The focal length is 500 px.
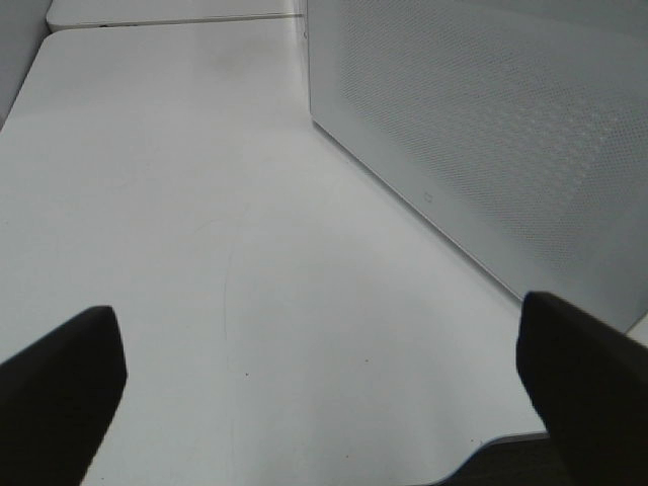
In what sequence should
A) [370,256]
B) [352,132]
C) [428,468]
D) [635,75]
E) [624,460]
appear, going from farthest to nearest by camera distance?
[352,132]
[370,256]
[428,468]
[635,75]
[624,460]

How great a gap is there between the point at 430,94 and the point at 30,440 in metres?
0.340

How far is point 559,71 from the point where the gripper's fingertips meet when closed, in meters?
0.232

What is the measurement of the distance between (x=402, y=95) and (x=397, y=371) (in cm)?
21.4

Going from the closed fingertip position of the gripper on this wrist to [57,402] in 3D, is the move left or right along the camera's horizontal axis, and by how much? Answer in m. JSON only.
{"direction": "left", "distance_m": 0.049}

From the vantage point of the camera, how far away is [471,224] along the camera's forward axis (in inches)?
15.90

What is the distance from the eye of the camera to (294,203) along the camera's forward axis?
48.4 cm

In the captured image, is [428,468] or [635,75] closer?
[635,75]

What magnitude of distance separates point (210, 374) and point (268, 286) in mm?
86

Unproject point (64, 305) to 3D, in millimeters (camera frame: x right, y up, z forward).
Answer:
(-214, -70, 418)

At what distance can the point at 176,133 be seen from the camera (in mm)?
556

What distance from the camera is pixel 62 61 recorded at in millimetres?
651

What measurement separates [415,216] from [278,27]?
370 millimetres

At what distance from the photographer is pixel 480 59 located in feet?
1.045

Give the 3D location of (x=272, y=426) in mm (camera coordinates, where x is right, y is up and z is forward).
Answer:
(-34, -144, 351)

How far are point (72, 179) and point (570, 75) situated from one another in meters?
0.458

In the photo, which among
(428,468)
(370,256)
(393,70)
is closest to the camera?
(428,468)

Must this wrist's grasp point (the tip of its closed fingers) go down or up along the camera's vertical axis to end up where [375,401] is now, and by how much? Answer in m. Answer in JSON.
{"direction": "down", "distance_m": 0.098}

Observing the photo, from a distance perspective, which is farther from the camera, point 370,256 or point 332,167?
point 332,167

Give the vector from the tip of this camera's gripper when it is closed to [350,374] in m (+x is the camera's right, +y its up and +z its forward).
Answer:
(0.022, -0.083, 0.253)

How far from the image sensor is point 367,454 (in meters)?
0.338

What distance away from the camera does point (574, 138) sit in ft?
0.943

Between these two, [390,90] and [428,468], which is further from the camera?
[390,90]

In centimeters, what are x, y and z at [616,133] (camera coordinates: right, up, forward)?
(15.4, 4.6, 26.5)

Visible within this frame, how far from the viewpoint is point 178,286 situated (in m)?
0.427

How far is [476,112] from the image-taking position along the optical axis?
0.342 m

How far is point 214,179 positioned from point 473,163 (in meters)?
0.261
